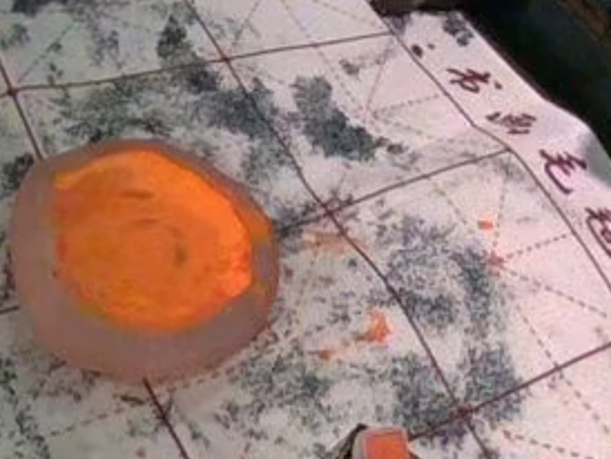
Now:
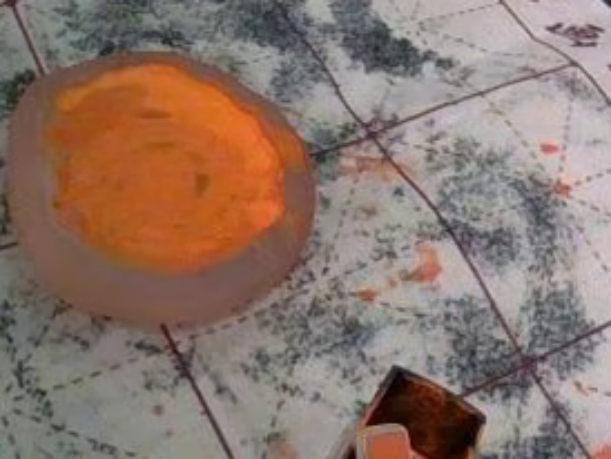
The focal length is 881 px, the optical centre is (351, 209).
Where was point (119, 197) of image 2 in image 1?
[109, 267]
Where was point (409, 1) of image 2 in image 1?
[364, 92]
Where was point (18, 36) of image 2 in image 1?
[18, 123]
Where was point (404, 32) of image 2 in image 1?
[360, 120]
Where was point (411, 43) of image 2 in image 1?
[366, 130]
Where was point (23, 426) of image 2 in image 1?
out of view
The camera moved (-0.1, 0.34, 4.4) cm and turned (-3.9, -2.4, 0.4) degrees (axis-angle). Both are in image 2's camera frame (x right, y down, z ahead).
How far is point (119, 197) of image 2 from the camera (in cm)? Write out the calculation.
Match in image 1: (109, 267)
Lens distortion: small
Corrected for the turn = (109, 267) rotated by (3.9, 2.4, -0.4) degrees = (149, 208)
Parallax in x = 149 - 119 = 30 px
Pixels from centre = 149 - 351 = -202 px
Depth = (focal length * move right - pixels from centre * move ahead) / parallax = (881 * (-0.1) - (-202) * 4.4) / 30 = (-88.1 - (-888.8)) / 30 = 800.7 / 30 = 26.7 cm
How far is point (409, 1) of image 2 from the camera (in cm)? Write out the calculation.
Match in image 1: (364, 92)
Lens distortion: small
Corrected for the turn = (364, 92) rotated by (3.9, 2.4, -0.4) degrees = (400, 30)
Parallax in y = 30 - 1 = 29 px
Pixels from centre = 30 - 209 = -179 px
Depth = (focal length * move down - pixels from centre * move ahead) / parallax = (881 * 0.34 - (-179) * 4.4) / 29 = (299.54 - (-787.6)) / 29 = 1087.14 / 29 = 37.5 cm
